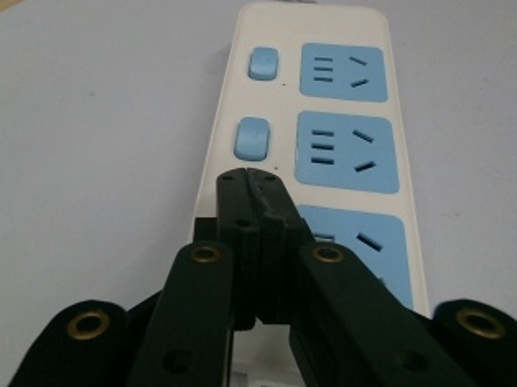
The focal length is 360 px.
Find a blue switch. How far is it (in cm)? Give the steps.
Location: (252, 127)
Edge pixels: (237, 137), (267, 141)
Size in the image = √((267 − 237)² + (141 − 137)²) = 30 px
Physical size ≈ 1.1 cm
Distance from the camera = focal length × physical size ÷ size in the image = 360 × 1.1 ÷ 30 = 13.2 cm
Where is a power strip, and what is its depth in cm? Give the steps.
Location: (308, 124)
Edge pixels: (214, 122), (407, 163)
Size in the image = √((407 − 214)² + (163 − 122)²) = 197 px
Physical size ≈ 7.1 cm
Distance from the camera = focal length × physical size ÷ size in the image = 360 × 7.1 ÷ 197 = 13.0 cm
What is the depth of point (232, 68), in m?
0.15
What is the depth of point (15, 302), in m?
0.13
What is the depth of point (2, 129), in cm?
17.8
